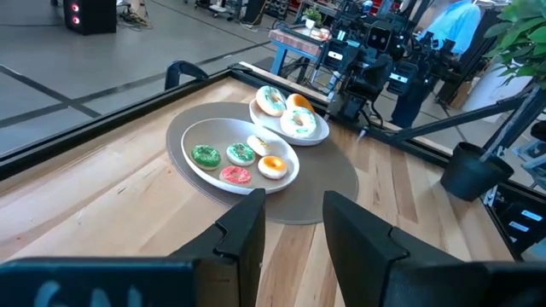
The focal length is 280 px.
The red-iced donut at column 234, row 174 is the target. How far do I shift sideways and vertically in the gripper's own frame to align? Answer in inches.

The sideways and vertical offset from the gripper's axis to the red-iced donut at column 234, row 174 is 2.9 inches left and 4.5 inches down.

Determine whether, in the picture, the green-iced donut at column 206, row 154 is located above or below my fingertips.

In the picture, the green-iced donut at column 206, row 154 is above the fingertips.

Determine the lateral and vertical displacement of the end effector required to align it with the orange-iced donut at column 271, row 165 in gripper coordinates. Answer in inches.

Shift 0.7 inches left and 4.7 inches down.

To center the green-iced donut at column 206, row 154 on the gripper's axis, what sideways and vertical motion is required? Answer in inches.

The gripper should go 4.7 inches left and 3.6 inches down.

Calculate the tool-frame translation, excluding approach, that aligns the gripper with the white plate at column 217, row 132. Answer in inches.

In the gripper's frame, pointing the fingers straight at the white plate at column 217, row 132 calls for a shift of 4.7 inches left and 3.1 inches down.

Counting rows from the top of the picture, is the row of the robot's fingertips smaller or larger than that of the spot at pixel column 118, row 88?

The row number is larger for the robot's fingertips.

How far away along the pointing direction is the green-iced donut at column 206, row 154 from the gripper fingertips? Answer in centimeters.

31.2 centimeters ahead.

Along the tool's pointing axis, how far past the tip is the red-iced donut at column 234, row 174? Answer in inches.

Estimated 11.3 inches.

